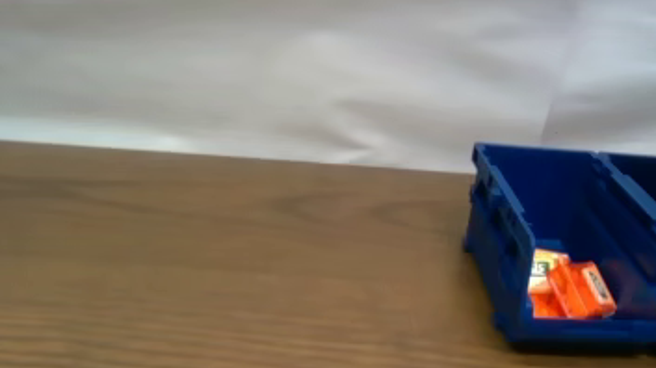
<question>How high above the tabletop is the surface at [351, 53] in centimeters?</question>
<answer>Approximately 11.3 centimeters</answer>
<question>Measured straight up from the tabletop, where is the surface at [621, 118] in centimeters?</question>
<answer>Approximately 7.4 centimeters</answer>
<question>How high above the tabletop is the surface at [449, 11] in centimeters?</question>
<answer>Approximately 15.8 centimeters</answer>
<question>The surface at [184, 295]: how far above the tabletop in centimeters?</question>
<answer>Approximately 0.0 centimeters</answer>
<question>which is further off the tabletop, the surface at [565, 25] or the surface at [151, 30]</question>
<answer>The surface at [565, 25]</answer>
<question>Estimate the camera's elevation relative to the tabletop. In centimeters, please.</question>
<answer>Approximately 25.0 centimeters</answer>
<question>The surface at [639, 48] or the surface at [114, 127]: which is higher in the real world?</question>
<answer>The surface at [639, 48]</answer>
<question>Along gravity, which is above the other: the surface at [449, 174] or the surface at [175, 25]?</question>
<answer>The surface at [175, 25]</answer>
